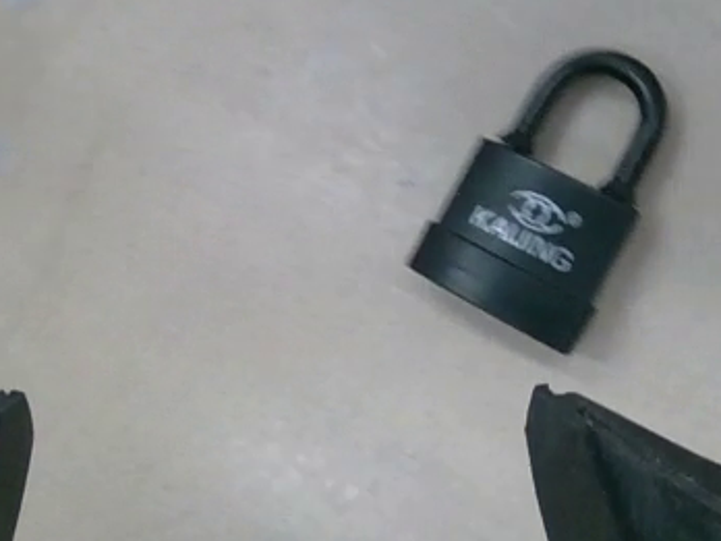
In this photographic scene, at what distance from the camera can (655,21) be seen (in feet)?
0.938

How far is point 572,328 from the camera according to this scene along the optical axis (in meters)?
0.270

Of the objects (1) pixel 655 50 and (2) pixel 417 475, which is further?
(2) pixel 417 475

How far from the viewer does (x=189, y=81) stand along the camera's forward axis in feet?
1.128

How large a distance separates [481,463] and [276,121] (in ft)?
0.462

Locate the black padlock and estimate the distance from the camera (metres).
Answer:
[533,237], 0.271 metres

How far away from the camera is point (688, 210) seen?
283 mm

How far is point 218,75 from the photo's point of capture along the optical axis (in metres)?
0.339

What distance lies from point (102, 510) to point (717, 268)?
9.61 inches

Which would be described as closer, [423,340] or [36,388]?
[423,340]

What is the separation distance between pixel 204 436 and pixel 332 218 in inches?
3.80

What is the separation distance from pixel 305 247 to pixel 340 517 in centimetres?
9.6

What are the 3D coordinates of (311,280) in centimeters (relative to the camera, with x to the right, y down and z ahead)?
(-1.8, 0.4, 32.5)

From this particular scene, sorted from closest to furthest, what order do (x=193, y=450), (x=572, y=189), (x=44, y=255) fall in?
(x=572, y=189), (x=193, y=450), (x=44, y=255)

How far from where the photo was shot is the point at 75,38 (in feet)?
1.189

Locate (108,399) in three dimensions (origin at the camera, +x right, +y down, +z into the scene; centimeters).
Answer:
(-10.1, 5.1, 35.5)

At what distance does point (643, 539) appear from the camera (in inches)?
4.17

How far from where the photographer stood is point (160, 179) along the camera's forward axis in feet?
1.141
